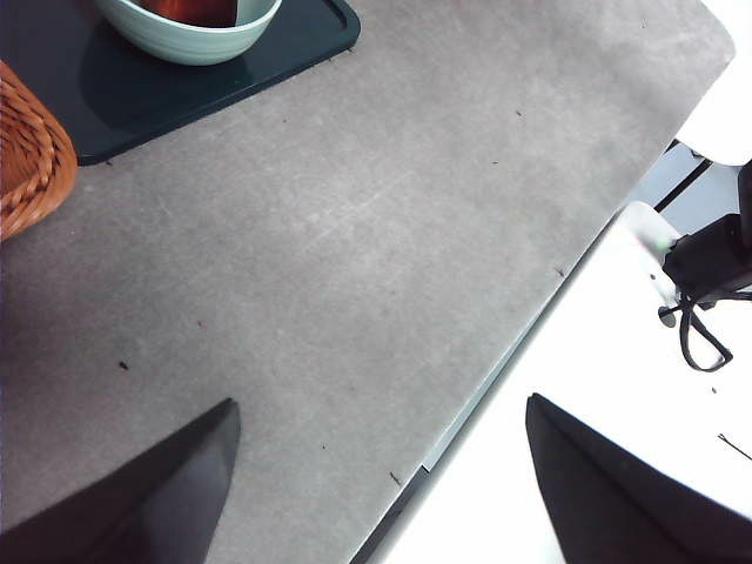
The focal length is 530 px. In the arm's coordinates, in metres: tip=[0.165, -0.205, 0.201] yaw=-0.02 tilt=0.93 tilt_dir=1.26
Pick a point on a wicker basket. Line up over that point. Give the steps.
Wicker basket: at (38, 155)
Spot straight below the gripper: (258, 509)
Gap right in the picture: about -0.123 m
Gap up in the picture: about 0.133 m
Picture right, in the arm's axes = (cos(yaw), sin(yaw)) = (cos(-0.02), sin(-0.02)) = (1.000, -0.020)
Picture up, in the arm's axes = (-sin(yaw), cos(yaw)) = (0.020, 1.000)
Move = gap right * picture right + gap up * picture up = -0.123 * (1.000, -0.020) + 0.133 * (0.020, 1.000) = (-0.120, 0.135) m
Goal = tip + move = (0.165, -0.205) + (-0.120, 0.135) = (0.045, -0.070) m
Distance to move = sqrt((-0.120)^2 + 0.135^2) = 0.181 m
Lined up before the move (within 0.02 m)? 0.181 >= 0.02, so no
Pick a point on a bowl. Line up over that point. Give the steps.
Bowl: at (176, 41)
Spot straight below the gripper: (258, 509)
Gap right in the picture: about -0.084 m
Gap up in the picture: about 0.240 m
Picture right, in the arm's axes = (cos(yaw), sin(yaw)) = (cos(-0.02), sin(-0.02)) = (1.000, -0.020)
Picture up, in the arm's axes = (-sin(yaw), cos(yaw)) = (0.020, 1.000)
Move = gap right * picture right + gap up * picture up = -0.084 * (1.000, -0.020) + 0.240 * (0.020, 1.000) = (-0.079, 0.242) m
Goal = tip + move = (0.165, -0.205) + (-0.079, 0.242) = (0.086, 0.037) m
Distance to move = sqrt((-0.079)^2 + 0.242^2) = 0.255 m
Lined up before the move (within 0.02 m)? 0.255 >= 0.02, so no
